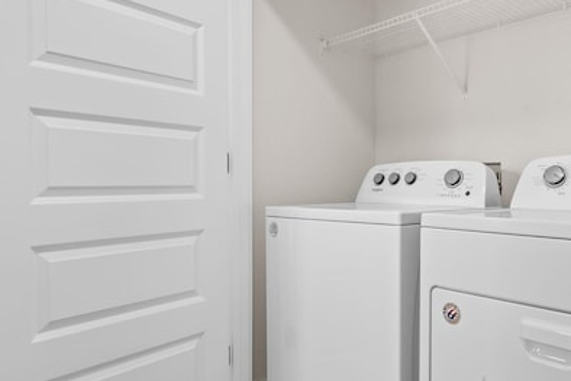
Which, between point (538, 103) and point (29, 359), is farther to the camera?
point (538, 103)

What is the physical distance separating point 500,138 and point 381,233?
0.87 meters

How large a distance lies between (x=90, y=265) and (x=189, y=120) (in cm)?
57

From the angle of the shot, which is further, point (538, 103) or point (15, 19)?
point (538, 103)

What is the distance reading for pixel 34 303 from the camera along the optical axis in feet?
4.29

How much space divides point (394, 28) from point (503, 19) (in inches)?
20.6

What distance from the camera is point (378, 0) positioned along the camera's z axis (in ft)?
7.79

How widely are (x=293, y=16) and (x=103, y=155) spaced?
1.09 metres

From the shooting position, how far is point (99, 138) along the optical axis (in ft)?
4.67

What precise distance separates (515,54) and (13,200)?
5.97 ft

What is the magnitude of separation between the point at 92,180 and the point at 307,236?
70 centimetres

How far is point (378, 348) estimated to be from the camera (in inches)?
53.3

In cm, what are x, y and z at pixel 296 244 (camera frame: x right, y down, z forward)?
(5, 19, 165)

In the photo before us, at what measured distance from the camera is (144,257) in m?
1.52

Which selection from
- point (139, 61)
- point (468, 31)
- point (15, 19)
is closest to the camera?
point (15, 19)

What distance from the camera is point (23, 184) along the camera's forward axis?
50.9 inches

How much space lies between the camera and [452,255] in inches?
46.0

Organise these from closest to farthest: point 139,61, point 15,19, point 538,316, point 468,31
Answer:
1. point 538,316
2. point 15,19
3. point 139,61
4. point 468,31

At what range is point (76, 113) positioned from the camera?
138cm

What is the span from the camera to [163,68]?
1565 mm

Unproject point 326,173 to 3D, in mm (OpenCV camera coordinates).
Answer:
(206, -84, 2178)

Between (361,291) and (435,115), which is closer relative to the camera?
(361,291)

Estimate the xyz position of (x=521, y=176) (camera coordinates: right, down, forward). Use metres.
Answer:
(0.89, -0.06, 1.64)
